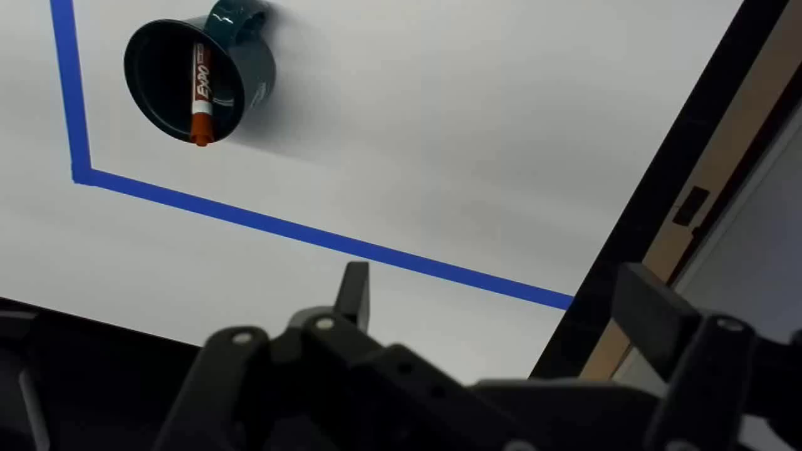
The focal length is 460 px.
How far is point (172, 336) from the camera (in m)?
0.679
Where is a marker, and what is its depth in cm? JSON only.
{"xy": [202, 136], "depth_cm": 39.6}
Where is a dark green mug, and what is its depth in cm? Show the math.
Position in the image: (227, 30)
Edges: (127, 81), (274, 63)
Span in the image = sqrt((274 - 127)**2 + (81 - 63)**2) = 148 px
Physical span ~ 12.9 cm
Distance from the camera = focal length * physical span / span in the image = 460 * 12.9 / 148 = 40.1 cm
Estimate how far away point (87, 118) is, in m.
0.515
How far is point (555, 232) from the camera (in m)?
0.527
